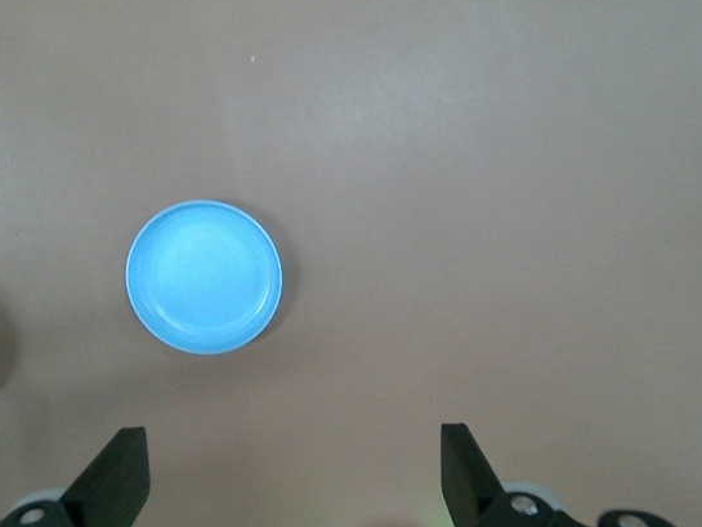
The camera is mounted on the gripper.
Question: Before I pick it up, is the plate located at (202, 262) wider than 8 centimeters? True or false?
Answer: True.

